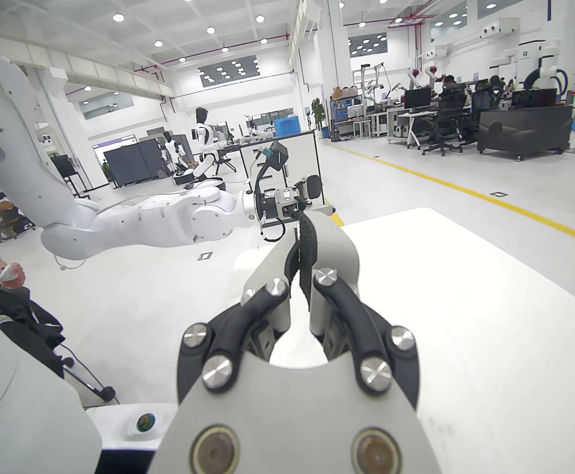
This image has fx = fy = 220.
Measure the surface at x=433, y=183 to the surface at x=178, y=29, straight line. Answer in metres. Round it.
5.5
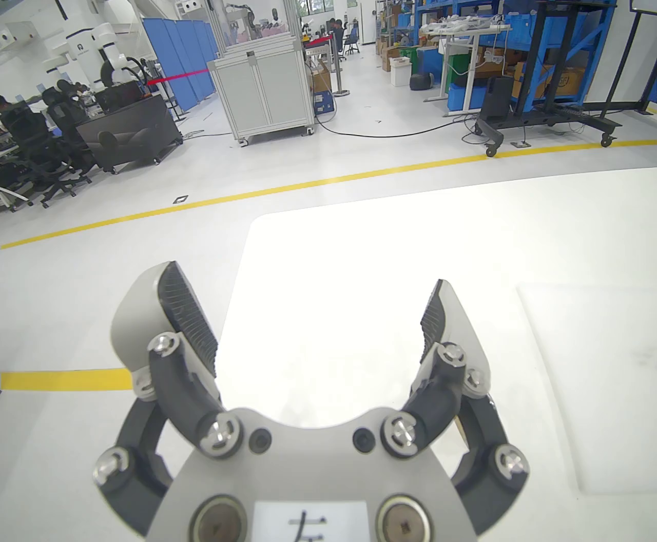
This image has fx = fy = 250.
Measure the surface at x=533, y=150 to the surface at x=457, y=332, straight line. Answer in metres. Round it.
2.5
